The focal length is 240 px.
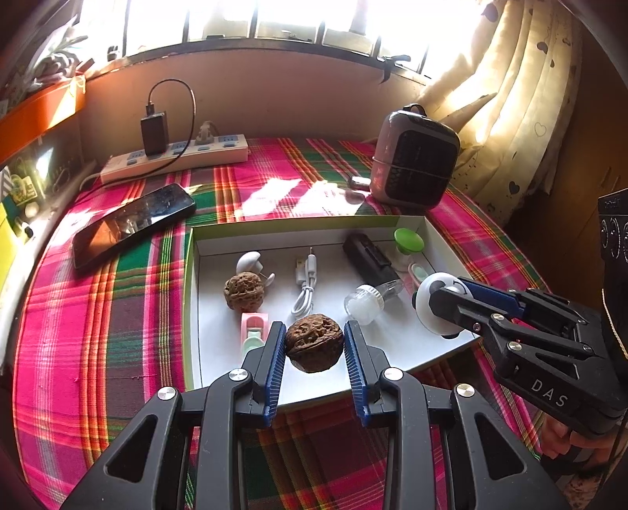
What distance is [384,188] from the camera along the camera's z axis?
0.29 m

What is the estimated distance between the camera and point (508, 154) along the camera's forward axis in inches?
20.14

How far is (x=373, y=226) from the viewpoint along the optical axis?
0.24 meters

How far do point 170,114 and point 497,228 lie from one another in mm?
693

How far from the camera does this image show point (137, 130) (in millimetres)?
347

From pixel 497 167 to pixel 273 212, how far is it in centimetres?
71.5

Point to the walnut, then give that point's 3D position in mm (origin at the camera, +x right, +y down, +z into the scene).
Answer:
(313, 346), at (0, 36, 104)

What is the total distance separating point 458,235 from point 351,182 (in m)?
0.18

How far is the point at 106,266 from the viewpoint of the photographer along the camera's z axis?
17.5 cm

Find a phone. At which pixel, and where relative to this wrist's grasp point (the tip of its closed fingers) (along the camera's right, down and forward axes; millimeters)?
[133,223], offset (-196, -81, 76)

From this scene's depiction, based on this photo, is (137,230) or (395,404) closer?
(395,404)

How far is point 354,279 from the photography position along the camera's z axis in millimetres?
217

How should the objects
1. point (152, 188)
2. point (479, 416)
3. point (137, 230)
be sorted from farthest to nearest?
point (152, 188) > point (137, 230) > point (479, 416)

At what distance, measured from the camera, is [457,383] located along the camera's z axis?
161 mm

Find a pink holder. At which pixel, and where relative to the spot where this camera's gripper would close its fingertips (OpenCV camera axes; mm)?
(253, 334), offset (-38, 8, 15)

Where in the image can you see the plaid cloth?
(90, 321)

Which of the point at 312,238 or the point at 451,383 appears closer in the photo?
the point at 451,383

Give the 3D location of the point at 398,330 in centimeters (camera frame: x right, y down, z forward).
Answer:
(7.0, 5.3, 18.8)

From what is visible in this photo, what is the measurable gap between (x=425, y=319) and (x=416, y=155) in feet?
0.70

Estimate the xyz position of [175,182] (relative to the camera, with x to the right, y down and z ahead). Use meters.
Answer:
(-0.198, -0.120, 0.290)

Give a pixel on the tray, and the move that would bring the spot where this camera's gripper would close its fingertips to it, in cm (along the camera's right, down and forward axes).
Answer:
[408,221], offset (10.3, -8.4, 11.7)

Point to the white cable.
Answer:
[304,288]

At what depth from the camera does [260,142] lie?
1.373 feet
